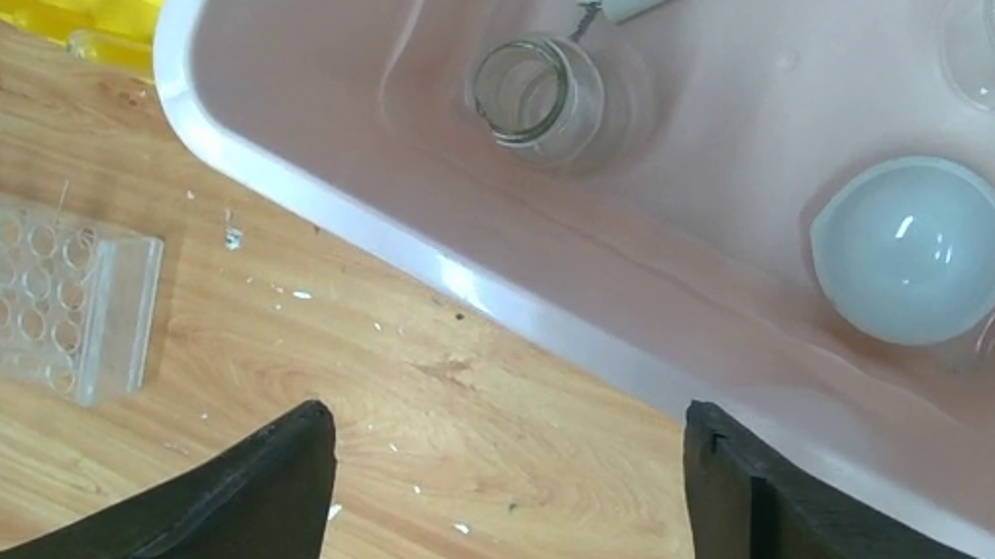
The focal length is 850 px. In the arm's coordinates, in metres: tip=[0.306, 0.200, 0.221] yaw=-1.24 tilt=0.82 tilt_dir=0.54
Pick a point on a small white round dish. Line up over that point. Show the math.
Small white round dish: at (911, 232)
Spot straight below the gripper: (568, 376)
Offset right in the picture: about 0.099 m
Offset up in the picture: about 0.037 m
Picture right, in the arm's axes = (cos(yaw), sin(yaw)) = (cos(-1.24), sin(-1.24)) = (0.325, -0.946)
Picture up, in the arm's axes = (-sin(yaw), cos(yaw)) = (0.946, 0.325)
Move = offset right * picture right + offset up * picture up = 0.099 * (0.325, -0.946) + 0.037 * (0.946, 0.325) = (0.067, -0.082) m
New position = tip + move = (0.306, 0.200) + (0.067, -0.082) = (0.373, 0.118) m
Length of the move = sqrt(0.067^2 + (-0.082)^2) = 0.106 m
Lined up before the move (within 0.02 m)? 0.106 >= 0.02, so no
